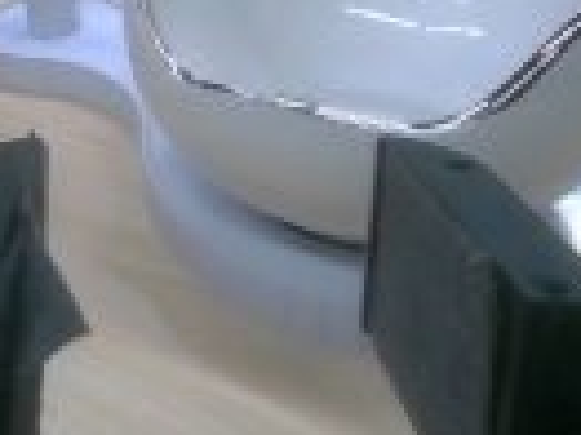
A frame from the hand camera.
How far is pixel [90, 406] from me, looking through this camera? A rough figure will do. 9 inches.
In terms of distance to the camera, which is greater: pixel [286, 344] or pixel [223, 104]? Pixel [286, 344].
Guess how far pixel [215, 348] is from the lens. A rough figure will do. 10 inches.
Any idea how far pixel [498, 2] is from pixel [144, 51]? A rough figure will do. 4 inches.
